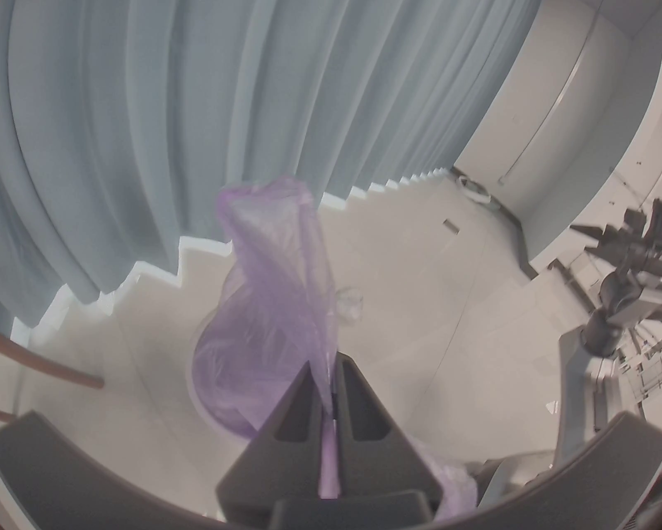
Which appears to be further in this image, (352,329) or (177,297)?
(352,329)

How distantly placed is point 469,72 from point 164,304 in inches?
72.82

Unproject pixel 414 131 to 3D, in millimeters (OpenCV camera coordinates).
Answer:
(468, -721, 995)

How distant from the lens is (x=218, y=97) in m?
0.307

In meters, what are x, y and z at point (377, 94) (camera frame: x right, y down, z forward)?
(0.172, -0.604, 0.619)

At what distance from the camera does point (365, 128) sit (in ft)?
2.362

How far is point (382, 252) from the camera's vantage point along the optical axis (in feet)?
2.912

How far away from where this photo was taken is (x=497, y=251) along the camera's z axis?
133.0 centimetres

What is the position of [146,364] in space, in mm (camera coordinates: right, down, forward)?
(-418, 240, 370)

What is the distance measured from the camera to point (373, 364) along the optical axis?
1.890 ft

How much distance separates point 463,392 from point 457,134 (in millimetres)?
1938

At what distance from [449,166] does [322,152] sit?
2.155 metres

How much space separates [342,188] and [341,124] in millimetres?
355

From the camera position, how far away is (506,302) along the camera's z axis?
0.983 meters

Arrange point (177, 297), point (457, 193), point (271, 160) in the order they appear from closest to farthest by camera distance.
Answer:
1. point (177, 297)
2. point (271, 160)
3. point (457, 193)

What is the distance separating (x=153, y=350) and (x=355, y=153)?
93.2 centimetres

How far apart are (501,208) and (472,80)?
161.3cm

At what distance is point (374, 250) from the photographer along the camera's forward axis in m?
0.876

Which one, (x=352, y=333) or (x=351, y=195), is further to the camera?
(x=351, y=195)

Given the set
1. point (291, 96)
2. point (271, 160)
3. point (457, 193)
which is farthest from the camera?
point (457, 193)

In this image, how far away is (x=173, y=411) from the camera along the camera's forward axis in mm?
343

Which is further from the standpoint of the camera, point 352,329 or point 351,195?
point 351,195

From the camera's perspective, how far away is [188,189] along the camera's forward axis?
0.457 meters
